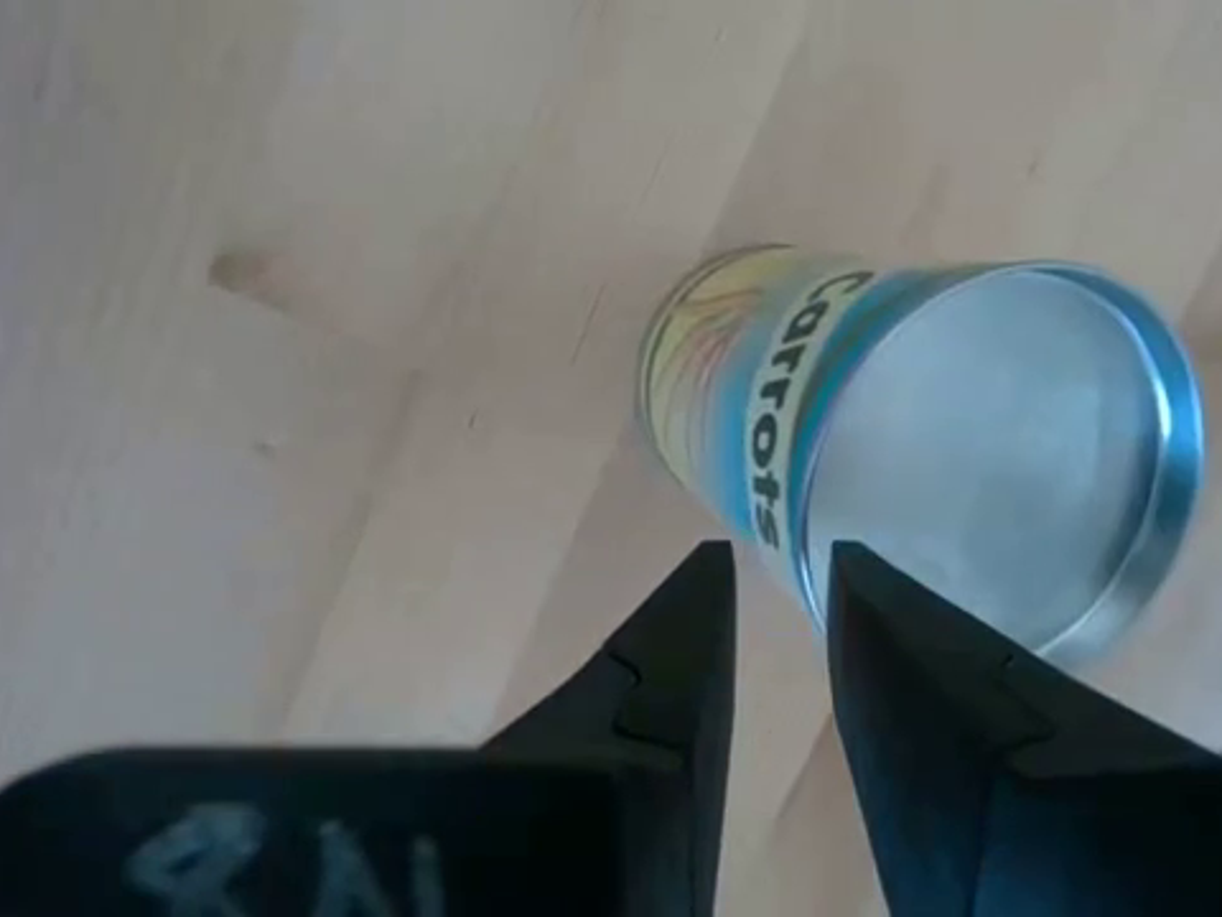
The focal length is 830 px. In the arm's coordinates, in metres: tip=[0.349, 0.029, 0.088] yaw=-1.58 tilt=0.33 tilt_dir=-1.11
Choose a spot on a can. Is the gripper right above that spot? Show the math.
Can: pixel (930, 411)
Where the gripper would land: (613, 450)
Offset right in the image: about 0.029 m
Offset up in the image: about 0.022 m
Image right, in the arm's axes = (cos(yaw), sin(yaw)) = (cos(-1.58), sin(-1.58)) = (-0.009, -1.000)
Image up, in the arm's axes = (-sin(yaw), cos(yaw)) = (1.000, -0.009)
Move = offset right * image right + offset up * image up = 0.029 * (-0.009, -1.000) + 0.022 * (1.000, -0.009) = (0.022, -0.029) m
Goal = tip + move = (0.349, 0.029) + (0.022, -0.029) = (0.371, 0.000) m
Length of the move = sqrt(0.022^2 + (-0.029)^2) = 0.036 m
Lined up (within 0.02 m)? 0.036 >= 0.02, so no
